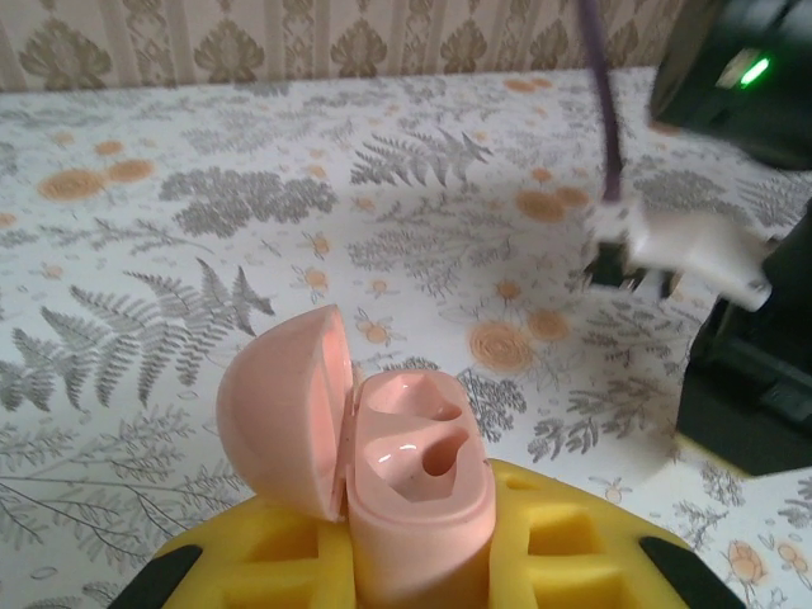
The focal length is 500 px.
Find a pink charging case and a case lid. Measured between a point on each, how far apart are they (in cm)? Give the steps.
Pink charging case: pixel (414, 476), depth ≈ 7.5 cm
Case lid: pixel (279, 411), depth ≈ 6.3 cm
Gap in the image plane ≈ 2.1 cm
Depth gap = 7.5 - 6.3 = 1.2 cm
Distance = √(gap in the image plane² + depth gap²) = √(2.1² + 1.2²) = 2.4 cm
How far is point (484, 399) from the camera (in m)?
0.281
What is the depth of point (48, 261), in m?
0.304
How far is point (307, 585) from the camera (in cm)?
5.6
